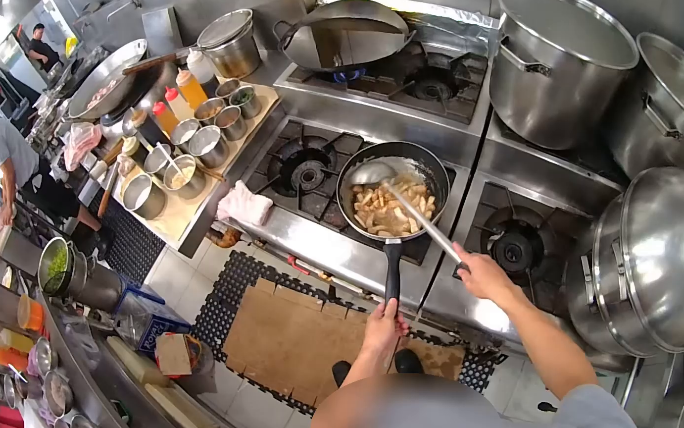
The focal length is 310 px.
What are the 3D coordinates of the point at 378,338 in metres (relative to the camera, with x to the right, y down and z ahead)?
(0.065, 0.231, 0.531)

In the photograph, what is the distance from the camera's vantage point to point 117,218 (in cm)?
204.2

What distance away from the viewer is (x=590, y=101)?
504 millimetres

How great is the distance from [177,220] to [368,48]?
0.962 metres

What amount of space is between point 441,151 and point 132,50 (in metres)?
1.630

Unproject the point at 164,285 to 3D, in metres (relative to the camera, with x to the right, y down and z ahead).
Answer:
(-1.127, 0.469, 1.680)

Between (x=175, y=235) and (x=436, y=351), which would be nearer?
(x=175, y=235)

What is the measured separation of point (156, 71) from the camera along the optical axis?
119.2 cm

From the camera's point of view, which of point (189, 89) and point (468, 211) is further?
point (189, 89)

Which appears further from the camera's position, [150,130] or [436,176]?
[150,130]

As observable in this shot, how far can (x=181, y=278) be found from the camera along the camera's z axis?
1675mm

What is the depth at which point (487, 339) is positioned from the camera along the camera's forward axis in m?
0.779

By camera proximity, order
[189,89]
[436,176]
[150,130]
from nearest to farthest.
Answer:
[436,176], [150,130], [189,89]

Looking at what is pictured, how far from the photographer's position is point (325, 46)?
3.740ft

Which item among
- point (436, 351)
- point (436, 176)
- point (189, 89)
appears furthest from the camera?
point (436, 351)

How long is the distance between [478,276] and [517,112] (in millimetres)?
462

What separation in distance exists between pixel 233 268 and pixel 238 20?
49.65 inches

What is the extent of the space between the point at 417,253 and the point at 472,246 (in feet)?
0.484

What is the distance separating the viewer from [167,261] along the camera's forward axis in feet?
5.745

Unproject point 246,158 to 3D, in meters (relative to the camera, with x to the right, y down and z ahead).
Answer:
(-0.327, -0.185, 0.998)

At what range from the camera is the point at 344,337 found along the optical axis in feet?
4.417

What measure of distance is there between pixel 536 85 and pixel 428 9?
435 mm

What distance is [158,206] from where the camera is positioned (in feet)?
2.959
